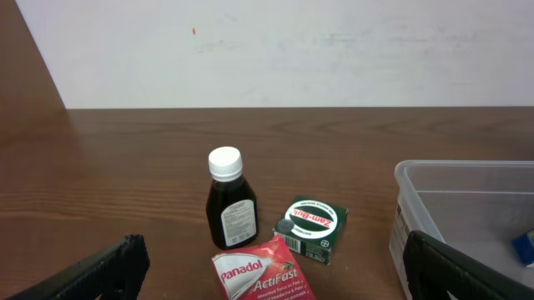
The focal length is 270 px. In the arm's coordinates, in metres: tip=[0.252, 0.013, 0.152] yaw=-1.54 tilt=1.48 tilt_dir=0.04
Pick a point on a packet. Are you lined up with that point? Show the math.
Packet: at (260, 274)
Going straight down, the gripper lands: below the picture
Offset right in the picture ~ -0.009 m
Offset up in the picture ~ 0.075 m
Picture right, in the arm's axes = (cos(yaw), sin(yaw)) = (cos(-1.54), sin(-1.54)) = (0.031, -1.000)
Picture up, in the arm's axes = (-sin(yaw), cos(yaw)) = (1.000, 0.031)
Move = offset right * picture right + offset up * picture up = -0.009 * (0.031, -1.000) + 0.075 * (1.000, 0.031) = (0.075, 0.011) m
Goal = tip + move = (0.252, 0.013) + (0.075, 0.011) = (0.327, 0.024) m
Length of the move = sqrt(0.075**2 + 0.011**2) = 0.076 m
Lined up (within 0.02 m)? 0.076 >= 0.02, so no
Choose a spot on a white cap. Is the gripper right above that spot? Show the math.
White cap: at (225, 162)
Going straight down, the gripper lands: below the picture
Offset right in the picture ~ -0.040 m
Offset up in the picture ~ 0.138 m
Picture right, in the arm's axes = (cos(yaw), sin(yaw)) = (cos(-1.54), sin(-1.54)) = (0.031, -1.000)
Picture up, in the arm's axes = (-sin(yaw), cos(yaw)) = (1.000, 0.031)
Move = offset right * picture right + offset up * picture up = -0.040 * (0.031, -1.000) + 0.138 * (1.000, 0.031) = (0.137, 0.044) m
Goal = tip + move = (0.252, 0.013) + (0.137, 0.044) = (0.389, 0.057) m
Length of the move = sqrt(0.137**2 + 0.044**2) = 0.144 m
Lined up (within 0.02 m)? 0.144 >= 0.02, so no
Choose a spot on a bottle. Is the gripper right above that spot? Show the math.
Bottle: at (232, 203)
Going straight down, the gripper lands: below the picture
Offset right in the picture ~ -0.037 m
Offset up in the picture ~ 0.129 m
Picture right, in the arm's axes = (cos(yaw), sin(yaw)) = (cos(-1.54), sin(-1.54)) = (0.031, -1.000)
Picture up, in the arm's axes = (-sin(yaw), cos(yaw)) = (1.000, 0.031)
Move = offset right * picture right + offset up * picture up = -0.037 * (0.031, -1.000) + 0.129 * (1.000, 0.031) = (0.128, 0.041) m
Goal = tip + move = (0.252, 0.013) + (0.128, 0.041) = (0.380, 0.054) m
Length of the move = sqrt(0.128**2 + 0.041**2) = 0.134 m
Lined up (within 0.02 m)? 0.134 >= 0.02, so no
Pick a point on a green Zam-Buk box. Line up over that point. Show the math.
Green Zam-Buk box: at (310, 226)
Going straight down, the gripper lands: below the picture
Offset right in the picture ~ 0.041 m
Offset up in the picture ~ 0.136 m
Picture right, in the arm's axes = (cos(yaw), sin(yaw)) = (cos(-1.54), sin(-1.54)) = (0.031, -1.000)
Picture up, in the arm's axes = (-sin(yaw), cos(yaw)) = (1.000, 0.031)
Move = offset right * picture right + offset up * picture up = 0.041 * (0.031, -1.000) + 0.136 * (1.000, 0.031) = (0.137, -0.037) m
Goal = tip + move = (0.252, 0.013) + (0.137, -0.037) = (0.389, -0.024) m
Length of the move = sqrt(0.137**2 + (-0.037)**2) = 0.142 m
Already lined up (within 0.02 m)? 0.142 >= 0.02, so no
